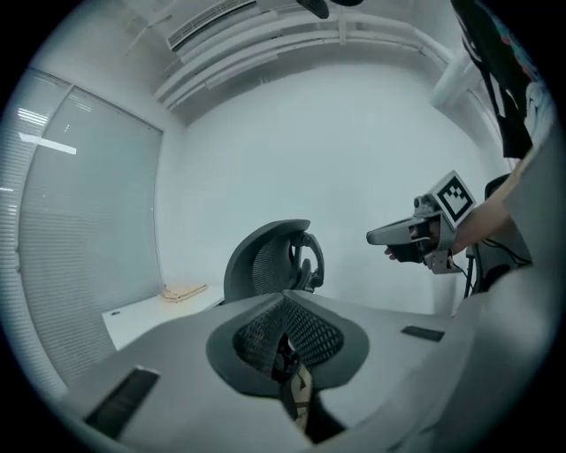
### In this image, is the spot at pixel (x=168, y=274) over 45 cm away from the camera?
yep

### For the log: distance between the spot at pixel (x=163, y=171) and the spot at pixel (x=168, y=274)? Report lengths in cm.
98.2 cm

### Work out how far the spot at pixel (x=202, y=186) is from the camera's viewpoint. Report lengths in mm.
1075 mm

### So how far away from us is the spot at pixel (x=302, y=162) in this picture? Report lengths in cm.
86.3 cm

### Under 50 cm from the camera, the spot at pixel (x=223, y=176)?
nope

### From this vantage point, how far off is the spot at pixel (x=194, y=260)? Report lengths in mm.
1059 mm

